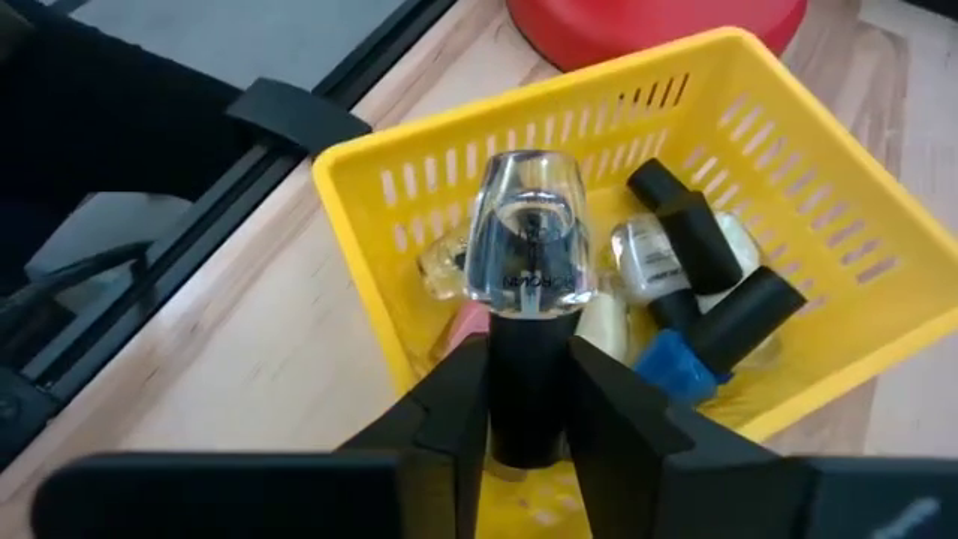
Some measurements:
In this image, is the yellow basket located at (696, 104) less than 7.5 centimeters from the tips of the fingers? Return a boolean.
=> False
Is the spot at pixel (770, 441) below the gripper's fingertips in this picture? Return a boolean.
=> True
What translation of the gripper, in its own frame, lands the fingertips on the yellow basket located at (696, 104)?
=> 7.2 centimeters right; 5.1 centimeters up; 9.7 centimeters forward
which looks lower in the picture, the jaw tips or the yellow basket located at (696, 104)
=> The jaw tips
